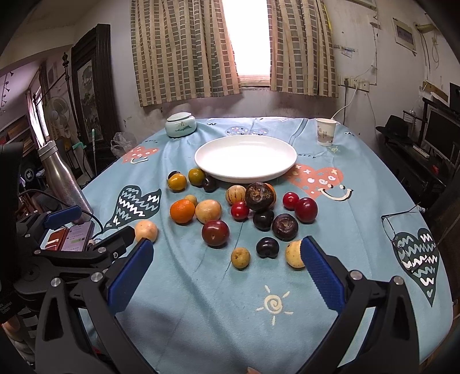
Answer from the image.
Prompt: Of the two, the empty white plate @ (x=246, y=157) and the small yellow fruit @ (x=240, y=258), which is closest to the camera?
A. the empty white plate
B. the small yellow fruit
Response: B.

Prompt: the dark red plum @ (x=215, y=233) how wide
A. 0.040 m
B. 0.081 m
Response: A.

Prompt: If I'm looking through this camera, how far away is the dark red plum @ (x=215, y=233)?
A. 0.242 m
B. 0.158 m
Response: A.

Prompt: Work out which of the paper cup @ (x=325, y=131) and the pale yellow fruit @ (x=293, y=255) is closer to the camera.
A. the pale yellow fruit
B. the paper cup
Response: A.

